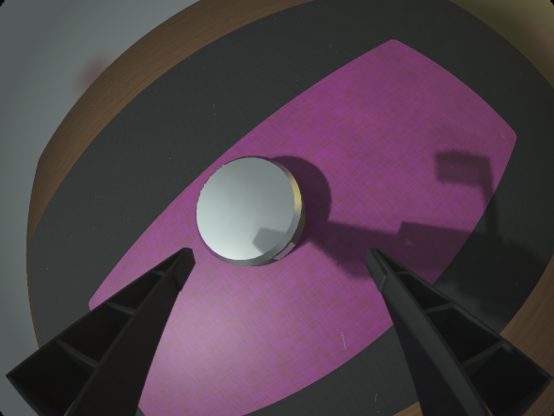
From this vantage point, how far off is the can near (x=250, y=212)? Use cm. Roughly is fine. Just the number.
15

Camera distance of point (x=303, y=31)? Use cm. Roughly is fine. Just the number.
25

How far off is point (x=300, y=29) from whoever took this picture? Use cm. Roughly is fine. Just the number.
26

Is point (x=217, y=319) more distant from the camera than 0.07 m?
yes

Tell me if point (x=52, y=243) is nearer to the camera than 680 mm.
yes

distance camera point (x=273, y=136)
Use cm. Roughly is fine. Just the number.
20

